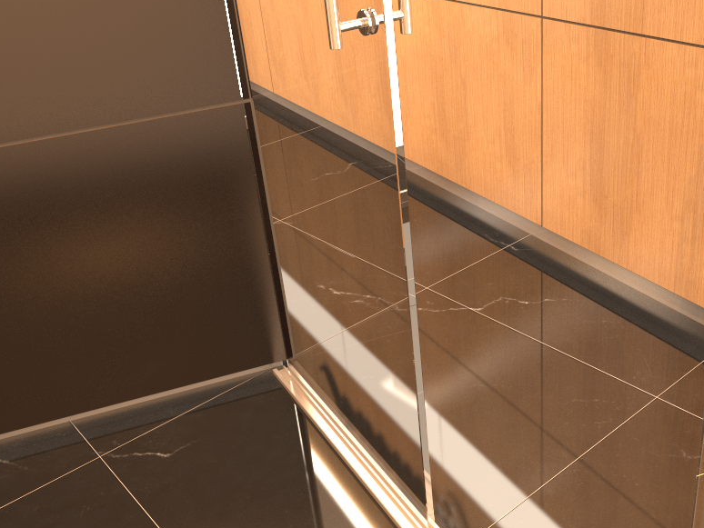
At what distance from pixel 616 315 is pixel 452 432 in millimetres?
830

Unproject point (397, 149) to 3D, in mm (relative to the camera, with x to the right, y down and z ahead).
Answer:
(86, -218, 1528)

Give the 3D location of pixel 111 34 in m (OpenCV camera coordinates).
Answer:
(-0.62, -0.60, 2.10)

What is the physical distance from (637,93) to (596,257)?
737 mm

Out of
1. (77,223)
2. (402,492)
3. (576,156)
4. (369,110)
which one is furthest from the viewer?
(576,156)

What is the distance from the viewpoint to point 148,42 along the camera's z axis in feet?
7.01

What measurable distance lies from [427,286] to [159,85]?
136 centimetres

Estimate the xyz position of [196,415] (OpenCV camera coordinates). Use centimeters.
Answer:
(-49, 48, 255)

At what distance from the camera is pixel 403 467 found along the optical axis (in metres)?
2.00

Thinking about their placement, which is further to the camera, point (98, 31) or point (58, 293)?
point (58, 293)

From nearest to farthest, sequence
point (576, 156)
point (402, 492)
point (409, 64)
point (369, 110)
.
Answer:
1. point (369, 110)
2. point (402, 492)
3. point (576, 156)
4. point (409, 64)

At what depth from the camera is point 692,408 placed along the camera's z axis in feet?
7.61

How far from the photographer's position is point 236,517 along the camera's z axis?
2.14 metres

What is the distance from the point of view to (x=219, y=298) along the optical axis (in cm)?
251

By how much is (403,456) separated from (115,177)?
3.60 feet

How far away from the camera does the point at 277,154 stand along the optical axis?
213 cm

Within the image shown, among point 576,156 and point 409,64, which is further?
point 409,64

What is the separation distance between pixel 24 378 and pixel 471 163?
2043 mm

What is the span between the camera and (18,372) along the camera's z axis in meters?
2.42

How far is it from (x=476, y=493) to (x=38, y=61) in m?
1.59

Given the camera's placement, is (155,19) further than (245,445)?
No

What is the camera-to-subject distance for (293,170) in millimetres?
2065

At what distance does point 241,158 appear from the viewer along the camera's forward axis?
2344 millimetres
